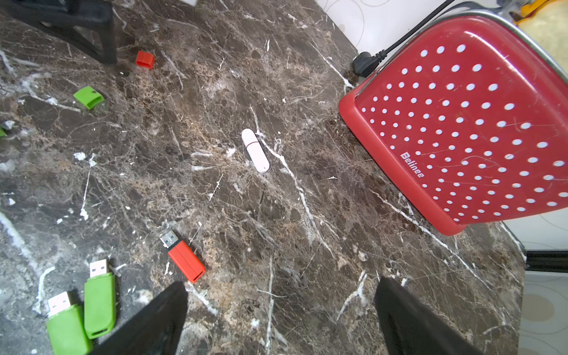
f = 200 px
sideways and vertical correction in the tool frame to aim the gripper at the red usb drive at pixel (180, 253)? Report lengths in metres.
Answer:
Left 0.104 meters, then down 0.064 meters.
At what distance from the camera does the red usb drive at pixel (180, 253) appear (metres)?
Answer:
0.197 meters.
